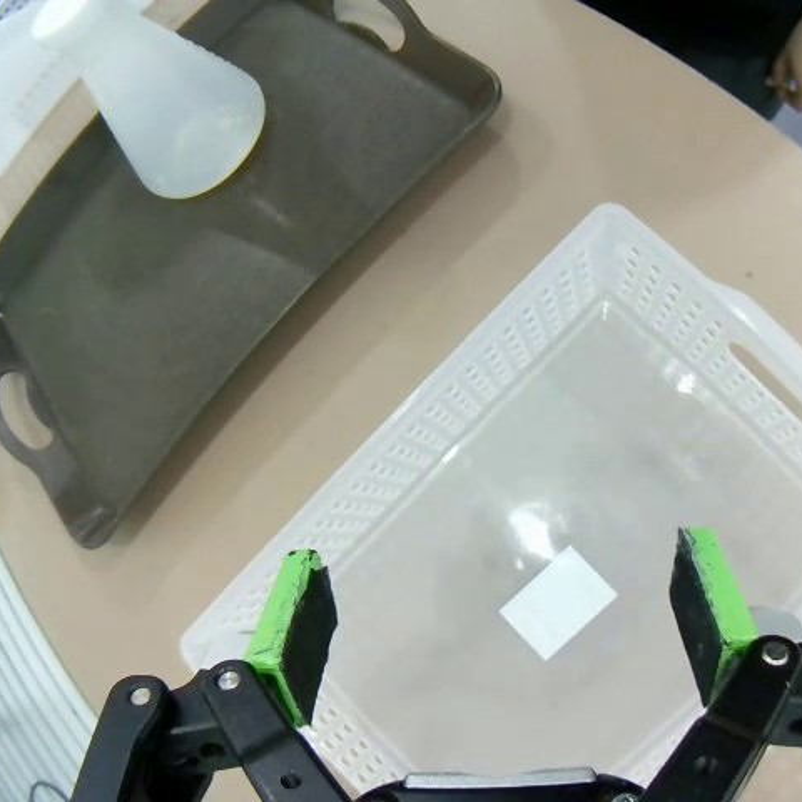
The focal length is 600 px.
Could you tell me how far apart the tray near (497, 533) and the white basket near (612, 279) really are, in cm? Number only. 14.3
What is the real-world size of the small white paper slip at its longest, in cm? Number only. 5.1
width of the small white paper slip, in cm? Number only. 3.5
